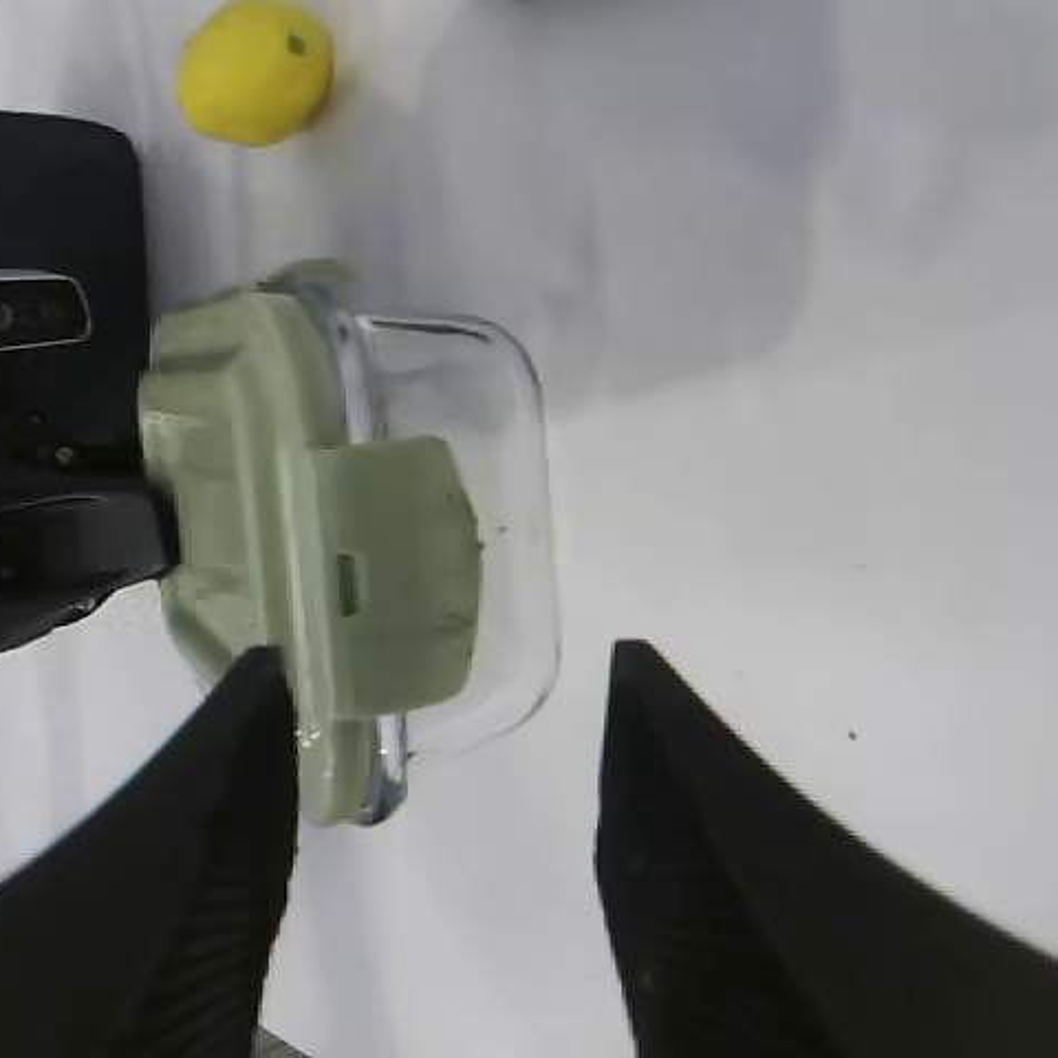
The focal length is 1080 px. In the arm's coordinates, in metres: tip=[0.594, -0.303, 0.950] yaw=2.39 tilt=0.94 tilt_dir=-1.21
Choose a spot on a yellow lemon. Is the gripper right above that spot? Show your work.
Yellow lemon: at (256, 69)
Where the gripper would land: (1054, 575)
Gap right in the image ≈ -0.262 m
Gap up in the image ≈ 0.162 m
Image right, in the arm's axes = (cos(yaw), sin(yaw)) = (cos(2.39), sin(2.39)) = (-0.731, 0.683)
Image up, in the arm's axes = (-sin(yaw), cos(yaw)) = (-0.683, -0.731)
Move = gap right * image right + gap up * image up = -0.262 * (-0.731, 0.683) + 0.162 * (-0.683, -0.731) = (0.081, -0.297) m
New position = tip + move = (0.594, -0.303) + (0.081, -0.297) = (0.675, -0.600) m
Distance to move = sqrt(0.081^2 + (-0.297)^2) = 0.308 m
Lined up (within 0.02 m)? 0.308 >= 0.02, so no
